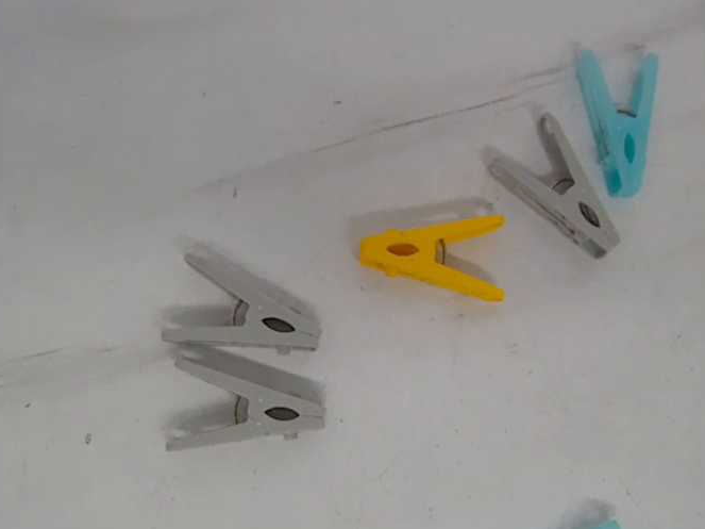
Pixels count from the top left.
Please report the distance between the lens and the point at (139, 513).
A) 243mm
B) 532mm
A)

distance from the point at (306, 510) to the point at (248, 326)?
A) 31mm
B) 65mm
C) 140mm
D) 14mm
B)

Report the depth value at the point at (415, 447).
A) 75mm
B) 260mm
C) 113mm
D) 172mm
B)

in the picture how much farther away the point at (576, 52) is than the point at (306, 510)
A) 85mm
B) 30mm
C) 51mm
C)

